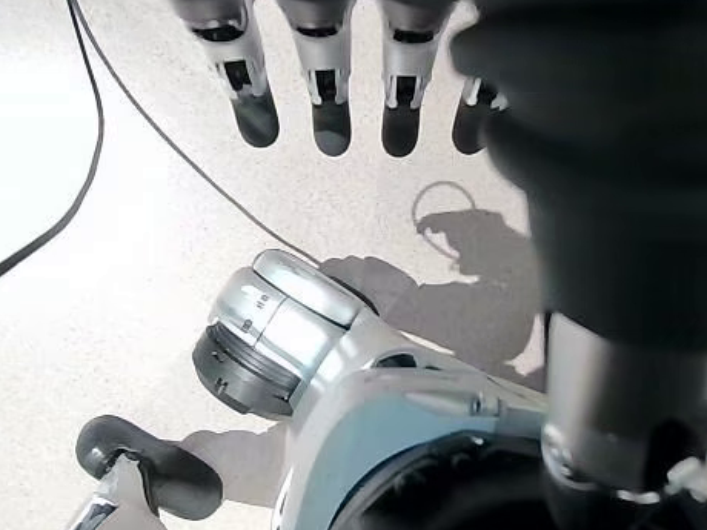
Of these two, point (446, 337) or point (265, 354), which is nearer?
point (265, 354)

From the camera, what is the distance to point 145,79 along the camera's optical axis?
573mm

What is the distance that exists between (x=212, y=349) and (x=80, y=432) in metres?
0.378

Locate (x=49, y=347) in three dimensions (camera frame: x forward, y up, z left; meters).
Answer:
(0.561, -0.097, 0.355)

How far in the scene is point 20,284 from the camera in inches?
21.91

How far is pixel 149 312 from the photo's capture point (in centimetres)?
58.8

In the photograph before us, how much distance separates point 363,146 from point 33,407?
533mm

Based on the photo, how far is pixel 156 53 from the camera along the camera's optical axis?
573 mm

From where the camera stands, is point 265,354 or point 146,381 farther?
point 146,381

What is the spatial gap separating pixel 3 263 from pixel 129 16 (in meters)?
0.320

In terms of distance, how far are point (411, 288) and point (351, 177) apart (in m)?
0.187

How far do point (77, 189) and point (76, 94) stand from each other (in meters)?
0.107

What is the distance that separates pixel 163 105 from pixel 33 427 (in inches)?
16.10

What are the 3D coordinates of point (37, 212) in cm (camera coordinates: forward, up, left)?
(55.7, 6.0, 36.4)

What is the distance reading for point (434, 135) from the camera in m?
0.713

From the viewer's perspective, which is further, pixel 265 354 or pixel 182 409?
pixel 182 409

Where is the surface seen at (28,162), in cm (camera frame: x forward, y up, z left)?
(55.3, 11.7, 37.0)

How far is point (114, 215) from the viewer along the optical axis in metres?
0.576

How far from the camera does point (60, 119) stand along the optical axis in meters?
0.554

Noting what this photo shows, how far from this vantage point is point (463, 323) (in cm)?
72.2

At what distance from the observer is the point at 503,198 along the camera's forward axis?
735 mm
